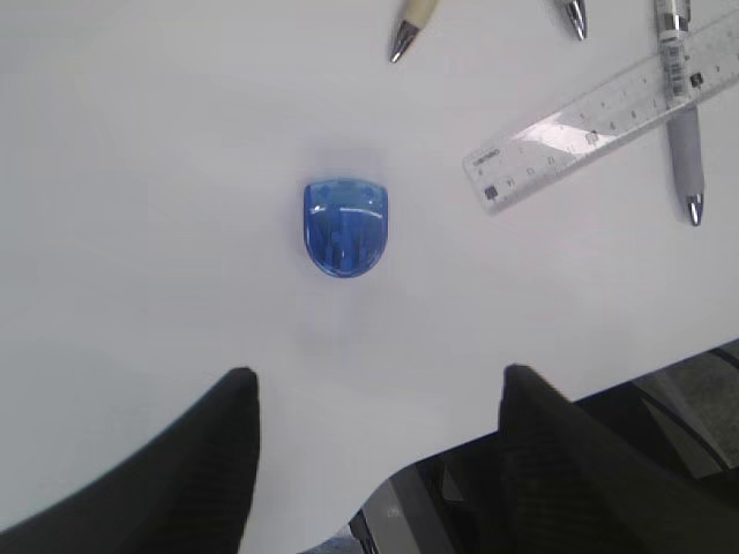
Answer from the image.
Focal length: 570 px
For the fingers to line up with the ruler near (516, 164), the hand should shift 64 millimetres right.
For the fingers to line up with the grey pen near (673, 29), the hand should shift 128 millimetres right.
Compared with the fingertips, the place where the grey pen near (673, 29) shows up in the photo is higher.
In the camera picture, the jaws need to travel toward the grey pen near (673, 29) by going up.
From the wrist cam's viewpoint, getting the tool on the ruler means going up.
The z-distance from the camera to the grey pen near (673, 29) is 248 millimetres.
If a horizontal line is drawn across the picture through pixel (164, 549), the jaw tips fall above it.
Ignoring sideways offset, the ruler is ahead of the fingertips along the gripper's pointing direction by 158 millimetres.
